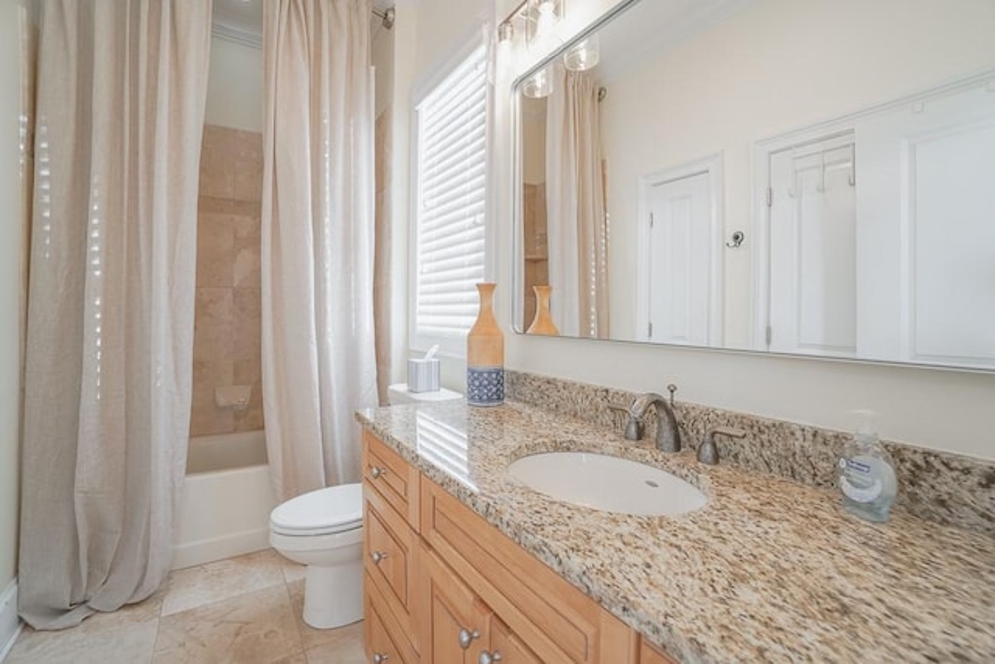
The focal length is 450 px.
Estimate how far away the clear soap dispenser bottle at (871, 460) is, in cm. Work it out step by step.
Edge pixels: (868, 410), (868, 520)
True size ≈ 15.9 cm
Apparent size = 520 - 410 = 110 px
Distance = focal length × true size / apparent size = 450 × 15.9 / 110 = 65.0 cm
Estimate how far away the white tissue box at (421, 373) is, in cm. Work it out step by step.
Edge pixels: (423, 357), (423, 393)
True size ≈ 14.8 cm
Apparent size = 393 - 357 = 36 px
Distance = focal length × true size / apparent size = 450 × 14.8 / 36 = 185.0 cm
